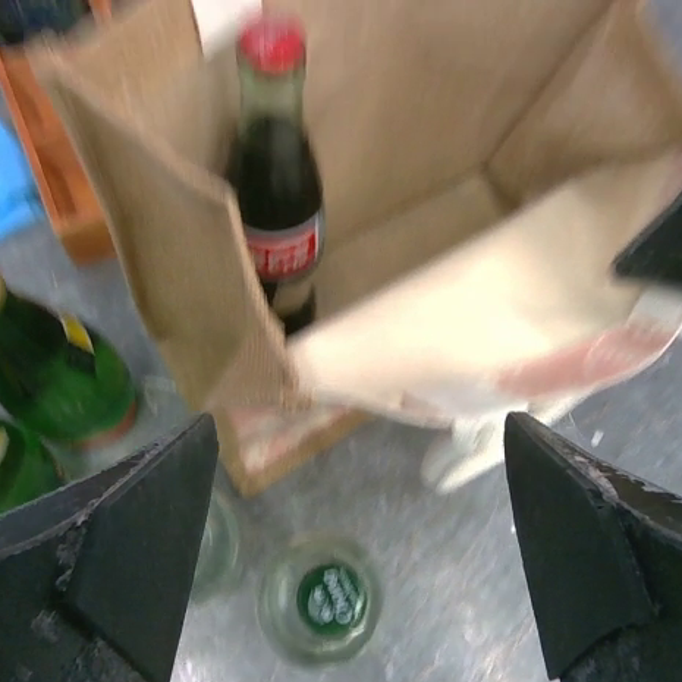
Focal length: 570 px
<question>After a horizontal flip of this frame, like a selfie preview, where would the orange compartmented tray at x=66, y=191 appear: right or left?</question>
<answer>right</answer>
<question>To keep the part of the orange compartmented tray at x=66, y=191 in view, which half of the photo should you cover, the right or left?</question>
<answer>right</answer>
